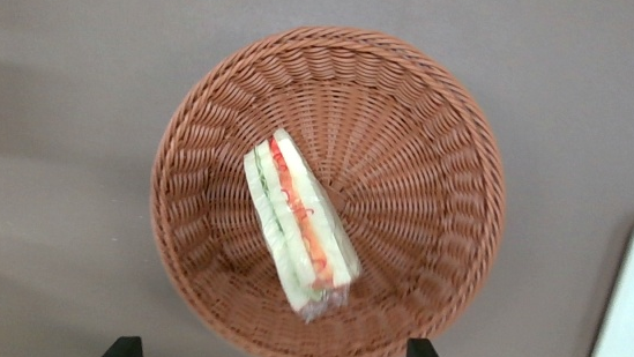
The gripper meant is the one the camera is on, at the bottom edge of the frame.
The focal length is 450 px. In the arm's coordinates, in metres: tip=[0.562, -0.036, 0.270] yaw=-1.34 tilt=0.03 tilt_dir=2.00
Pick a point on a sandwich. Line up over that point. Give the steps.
Sandwich: at (299, 224)
Spot straight below the gripper: (299, 234)
Offset right in the image ≈ -0.001 m
Offset up in the image ≈ 0.005 m
Image right, in the arm's axes = (cos(yaw), sin(yaw)) = (cos(-1.34), sin(-1.34)) = (0.229, -0.973)
Image up, in the arm's axes = (-sin(yaw), cos(yaw)) = (0.973, 0.229)
Move = offset right · image right + offset up · image up = -0.001 · (0.229, -0.973) + 0.005 · (0.973, 0.229) = (0.005, 0.002) m
Goal = tip + move = (0.562, -0.036) + (0.005, 0.002) = (0.567, -0.034) m
Distance to move = √(0.005² + 0.002²) = 0.005 m
Lined up to begin with (within 0.02 m)? 0.005 < 0.02, so yes
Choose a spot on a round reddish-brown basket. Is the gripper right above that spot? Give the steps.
Round reddish-brown basket: at (447, 113)
Spot straight below the gripper: (299, 234)
Offset right in the image ≈ 0.119 m
Offset up in the image ≈ 0.086 m
Image right, in the arm's axes = (cos(yaw), sin(yaw)) = (cos(-1.34), sin(-1.34)) = (0.229, -0.973)
Image up, in the arm's axes = (-sin(yaw), cos(yaw)) = (0.973, 0.229)
Move = offset right · image right + offset up · image up = 0.119 · (0.229, -0.973) + 0.086 · (0.973, 0.229) = (0.111, -0.096) m
Goal = tip + move = (0.562, -0.036) + (0.111, -0.096) = (0.673, -0.132) m
Distance to move = √(0.111² + (-0.096)²) = 0.147 m
Lined up (within 0.02 m)? 0.147 ≥ 0.02, so no
